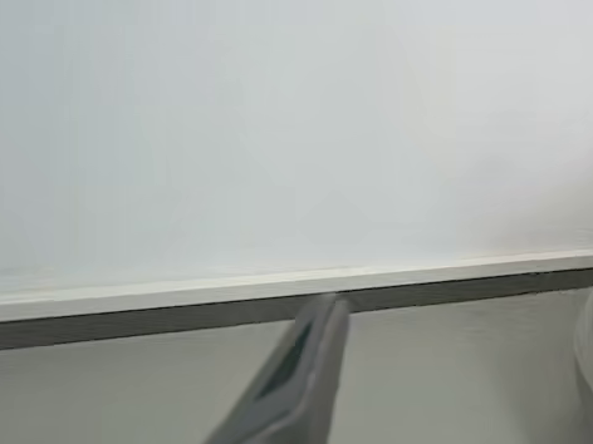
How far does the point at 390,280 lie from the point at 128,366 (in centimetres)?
30.3

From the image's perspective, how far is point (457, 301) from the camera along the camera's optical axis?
0.811 m

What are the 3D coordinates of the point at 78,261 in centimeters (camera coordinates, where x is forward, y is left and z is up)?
(67.1, 20.7, -4.1)

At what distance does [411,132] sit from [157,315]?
0.344m

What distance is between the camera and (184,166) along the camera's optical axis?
631 mm

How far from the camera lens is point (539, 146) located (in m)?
0.690

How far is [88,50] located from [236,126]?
0.133 m

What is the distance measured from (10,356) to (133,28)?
368 millimetres

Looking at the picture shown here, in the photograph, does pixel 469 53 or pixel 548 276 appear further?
pixel 548 276

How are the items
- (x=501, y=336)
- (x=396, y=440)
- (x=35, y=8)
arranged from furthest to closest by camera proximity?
(x=501, y=336) → (x=396, y=440) → (x=35, y=8)

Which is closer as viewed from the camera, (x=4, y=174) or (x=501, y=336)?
(x=4, y=174)

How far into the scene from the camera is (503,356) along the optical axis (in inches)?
28.83

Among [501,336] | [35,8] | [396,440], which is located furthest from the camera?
[501,336]

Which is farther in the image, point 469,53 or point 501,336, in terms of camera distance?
point 501,336

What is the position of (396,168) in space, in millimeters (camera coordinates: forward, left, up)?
(675, -110, 59)

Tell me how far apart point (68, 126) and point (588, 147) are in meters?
0.555

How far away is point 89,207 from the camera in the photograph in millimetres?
640

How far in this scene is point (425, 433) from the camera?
63.5 centimetres

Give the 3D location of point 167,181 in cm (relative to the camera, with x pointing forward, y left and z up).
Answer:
(63.7, 11.7, 3.8)

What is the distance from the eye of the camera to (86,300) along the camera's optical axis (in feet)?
2.250

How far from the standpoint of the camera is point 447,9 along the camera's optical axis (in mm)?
581

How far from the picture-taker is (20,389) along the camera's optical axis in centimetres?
67.1

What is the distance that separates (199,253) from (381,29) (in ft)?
0.984
